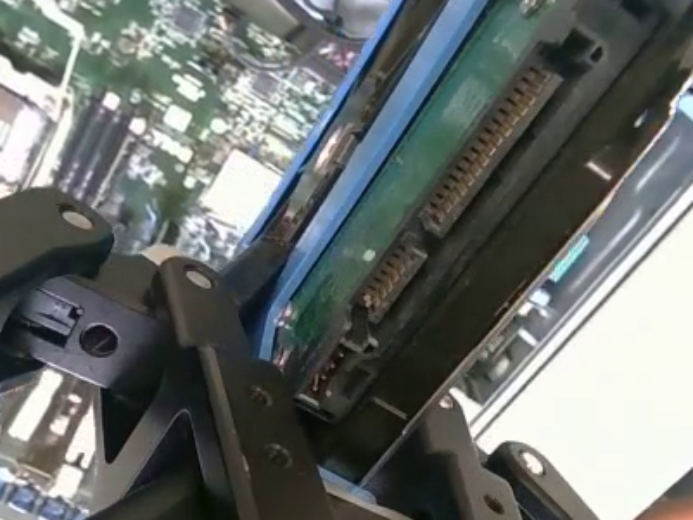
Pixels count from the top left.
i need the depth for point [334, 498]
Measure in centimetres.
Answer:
8.8cm
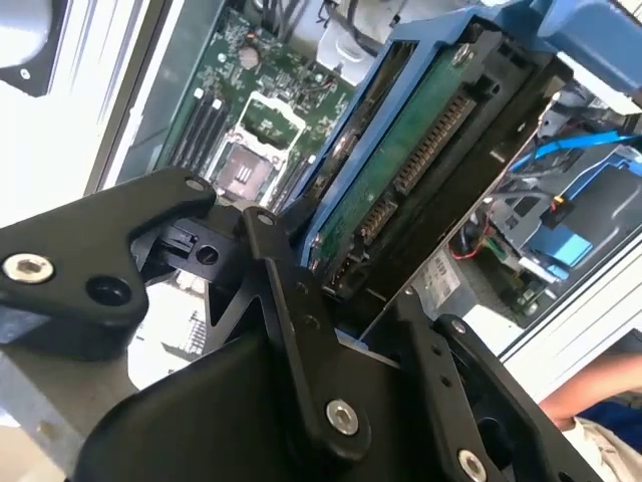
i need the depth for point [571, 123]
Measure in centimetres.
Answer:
34.2cm
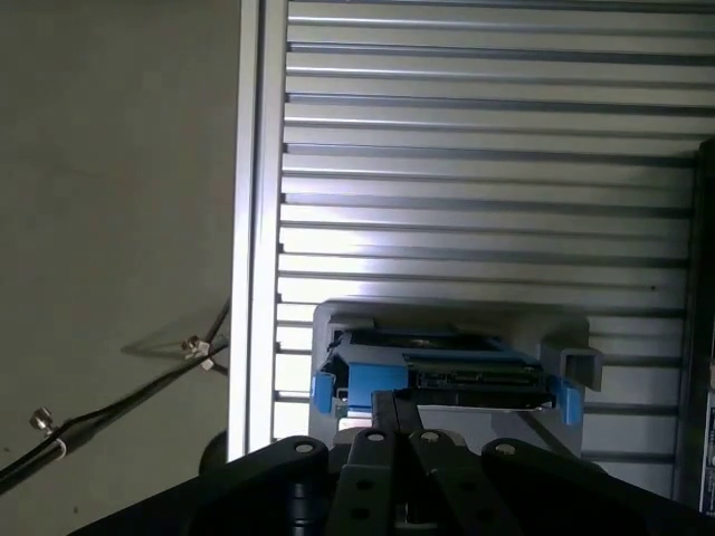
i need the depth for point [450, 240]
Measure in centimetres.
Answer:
34.8cm
